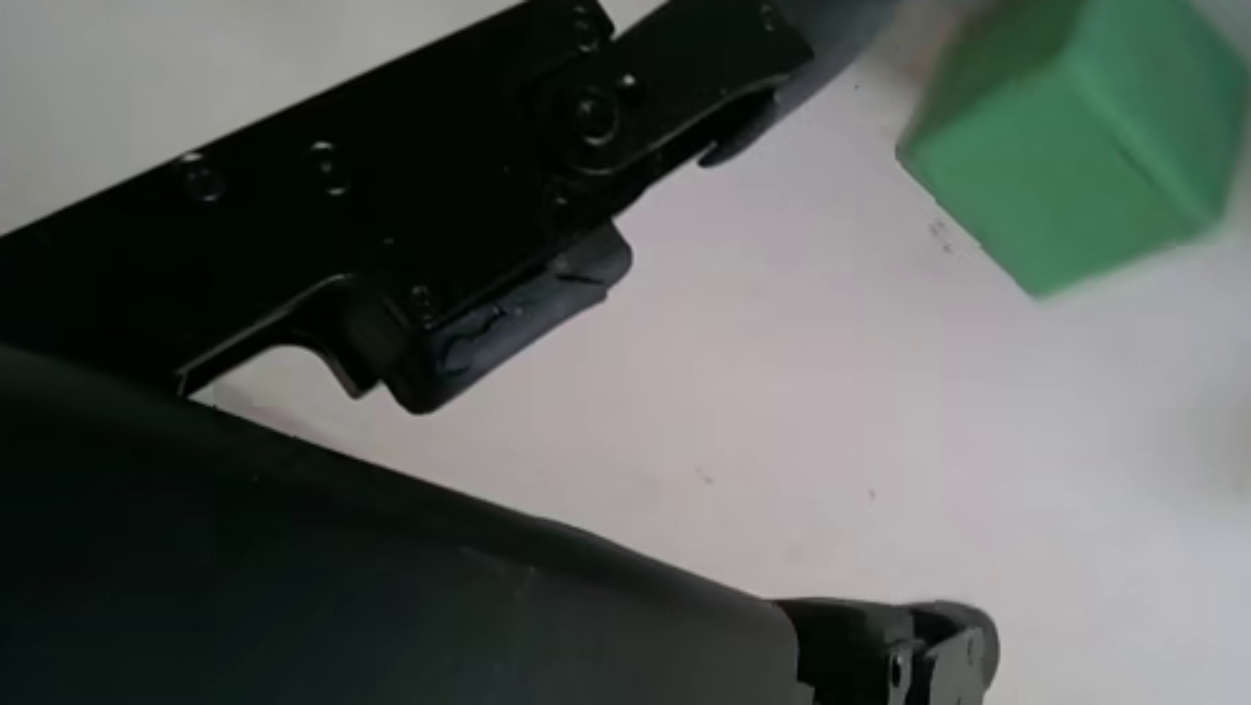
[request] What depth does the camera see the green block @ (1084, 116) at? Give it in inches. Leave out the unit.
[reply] 7.3
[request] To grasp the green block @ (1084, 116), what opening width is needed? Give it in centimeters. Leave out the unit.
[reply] 6.4
